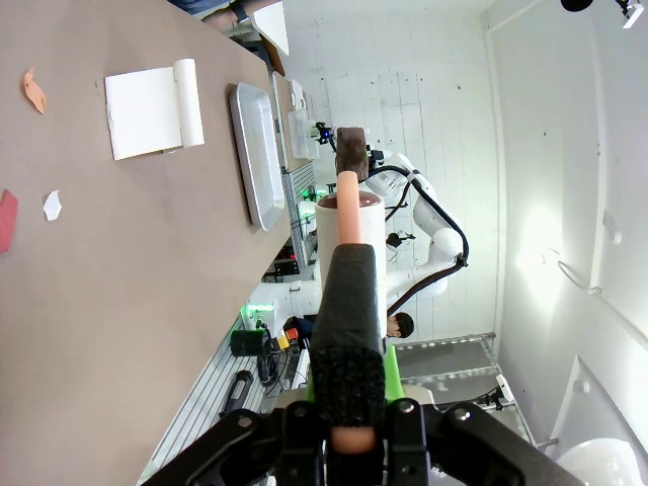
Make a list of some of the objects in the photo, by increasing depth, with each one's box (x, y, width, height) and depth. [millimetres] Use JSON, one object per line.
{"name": "red paper piece", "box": [0, 189, 18, 63], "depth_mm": 221}
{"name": "orange paper scrap", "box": [22, 68, 24, 45], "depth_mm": 237}
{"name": "white paper scrap", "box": [44, 190, 18, 31], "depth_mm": 275}
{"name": "white paper roll", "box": [173, 59, 32, 88], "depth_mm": 376}
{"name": "metal tray", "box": [230, 83, 56, 148], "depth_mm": 931}
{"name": "clear plastic container", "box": [288, 108, 25, 51], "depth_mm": 2275}

